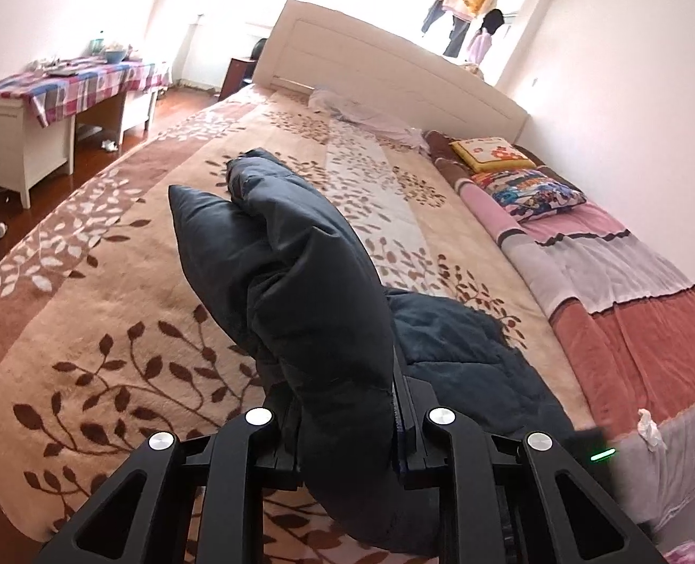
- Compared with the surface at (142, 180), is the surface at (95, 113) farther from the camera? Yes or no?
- yes
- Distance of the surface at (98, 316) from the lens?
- 0.28 meters
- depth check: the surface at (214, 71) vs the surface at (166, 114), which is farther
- the surface at (214, 71)
